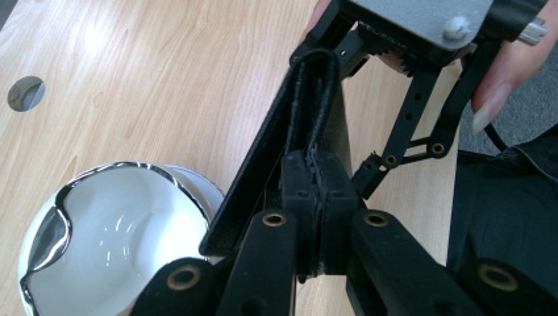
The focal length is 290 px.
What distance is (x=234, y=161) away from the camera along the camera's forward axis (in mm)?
312

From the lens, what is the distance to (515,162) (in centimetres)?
40.1

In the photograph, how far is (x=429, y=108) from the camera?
30.5 centimetres

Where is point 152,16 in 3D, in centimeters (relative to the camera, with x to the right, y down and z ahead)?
(-16.7, -18.5, 37.1)

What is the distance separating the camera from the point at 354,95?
317 millimetres

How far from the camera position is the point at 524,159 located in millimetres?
394

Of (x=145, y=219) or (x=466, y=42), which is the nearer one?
(x=466, y=42)

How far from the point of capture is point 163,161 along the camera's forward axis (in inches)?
12.55

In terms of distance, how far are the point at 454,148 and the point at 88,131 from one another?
16.14 inches

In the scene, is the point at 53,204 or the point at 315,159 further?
the point at 53,204

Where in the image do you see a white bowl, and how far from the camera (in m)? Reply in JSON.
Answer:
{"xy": [112, 231], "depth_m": 0.258}

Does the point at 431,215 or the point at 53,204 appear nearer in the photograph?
the point at 53,204

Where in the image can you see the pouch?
[309,99]

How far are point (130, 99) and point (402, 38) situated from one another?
31.7 centimetres

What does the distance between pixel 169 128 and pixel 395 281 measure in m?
0.317

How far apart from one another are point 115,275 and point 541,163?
0.515 m

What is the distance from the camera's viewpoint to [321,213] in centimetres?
8.2

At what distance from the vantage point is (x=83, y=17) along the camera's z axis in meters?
0.380

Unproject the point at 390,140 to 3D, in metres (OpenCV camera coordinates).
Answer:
(0.057, -0.009, 0.147)
